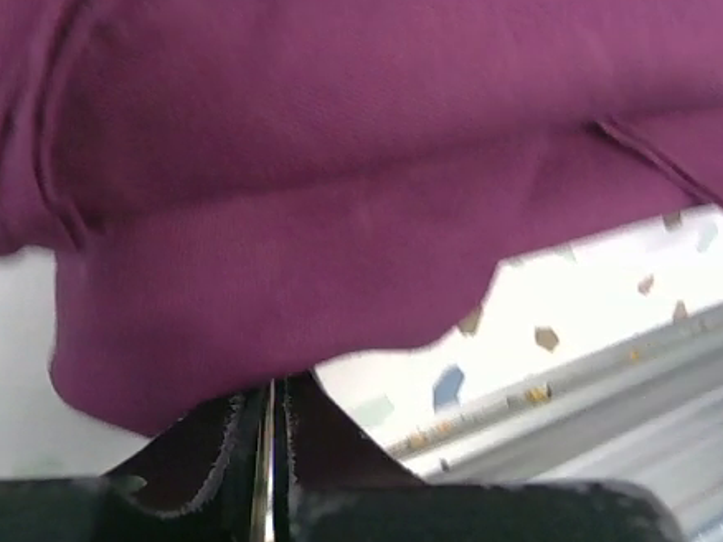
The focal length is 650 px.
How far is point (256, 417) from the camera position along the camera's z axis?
101 mm

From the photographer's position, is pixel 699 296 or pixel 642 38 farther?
pixel 699 296

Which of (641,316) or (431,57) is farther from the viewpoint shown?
(641,316)

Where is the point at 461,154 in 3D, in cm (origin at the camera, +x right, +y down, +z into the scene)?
(2.1, -2.5, 13.8)

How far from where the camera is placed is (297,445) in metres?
0.088

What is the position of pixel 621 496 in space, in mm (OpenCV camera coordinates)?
(14, 12, 35)

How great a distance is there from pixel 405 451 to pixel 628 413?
4.11 inches

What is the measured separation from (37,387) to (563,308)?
17.0cm

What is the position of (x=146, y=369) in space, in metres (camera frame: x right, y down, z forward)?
(-0.039, 0.018, 0.114)

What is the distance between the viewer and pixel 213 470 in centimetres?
7.9

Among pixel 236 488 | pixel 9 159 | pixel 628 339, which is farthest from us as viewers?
pixel 628 339

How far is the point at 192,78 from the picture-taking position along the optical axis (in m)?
0.096

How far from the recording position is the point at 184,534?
43mm

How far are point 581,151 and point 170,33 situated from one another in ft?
0.336

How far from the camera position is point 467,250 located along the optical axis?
14.4 centimetres

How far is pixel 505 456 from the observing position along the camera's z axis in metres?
0.230

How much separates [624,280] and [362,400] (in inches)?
4.52

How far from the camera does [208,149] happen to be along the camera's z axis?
0.333 feet

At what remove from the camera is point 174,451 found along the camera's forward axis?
0.277ft

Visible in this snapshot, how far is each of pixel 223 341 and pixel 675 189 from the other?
0.121 metres

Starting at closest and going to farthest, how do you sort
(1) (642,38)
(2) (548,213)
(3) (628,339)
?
1. (1) (642,38)
2. (2) (548,213)
3. (3) (628,339)

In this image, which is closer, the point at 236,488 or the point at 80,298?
the point at 236,488

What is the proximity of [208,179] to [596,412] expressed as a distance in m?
0.196
